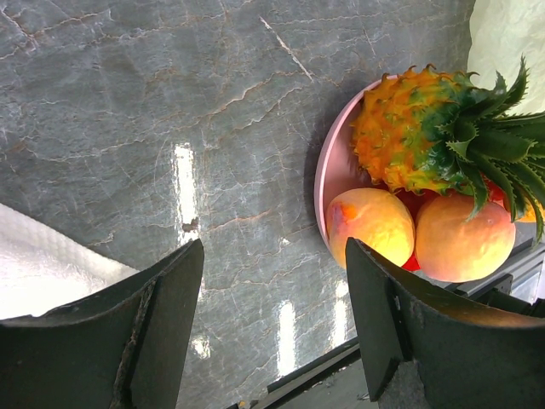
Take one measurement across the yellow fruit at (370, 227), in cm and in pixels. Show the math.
Physical size ≈ 6.9 cm
Endpoints: (327, 229), (413, 226)
Apparent size = √((413 − 327)² + (229 − 226)²) = 86 px
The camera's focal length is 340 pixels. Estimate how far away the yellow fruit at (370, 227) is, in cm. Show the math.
Depth = focal length × physical size ÷ apparent size = 340 × 6.9 ÷ 86 = 27.3 cm
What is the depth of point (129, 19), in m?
0.20
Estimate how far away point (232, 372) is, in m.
0.30
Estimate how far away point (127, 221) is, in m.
0.22
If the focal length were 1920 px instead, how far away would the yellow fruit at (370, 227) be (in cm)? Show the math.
Depth = focal length × physical size ÷ apparent size = 1920 × 6.9 ÷ 86 = 154.0 cm
